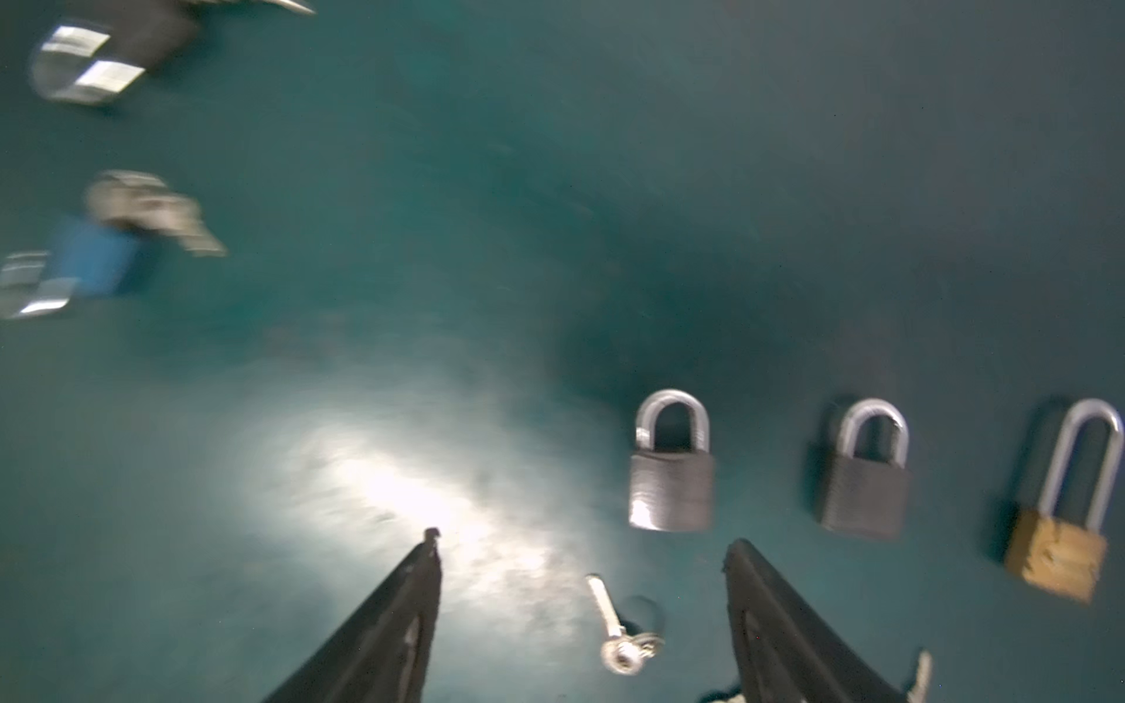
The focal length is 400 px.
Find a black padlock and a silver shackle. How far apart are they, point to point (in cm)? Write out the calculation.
Black padlock: pixel (865, 491), depth ≈ 15.6 cm
Silver shackle: pixel (869, 408), depth ≈ 15.9 cm
Offset in the image plane ≈ 3.0 cm
Depth offset = 15.9 − 15.6 = 0.3 cm
Distance = √(offset in the image plane² + depth offset²) = √(3.0² + 0.3²) = 3.0 cm
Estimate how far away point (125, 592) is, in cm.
16.4
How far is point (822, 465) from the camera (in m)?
0.167
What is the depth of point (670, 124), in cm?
16.4
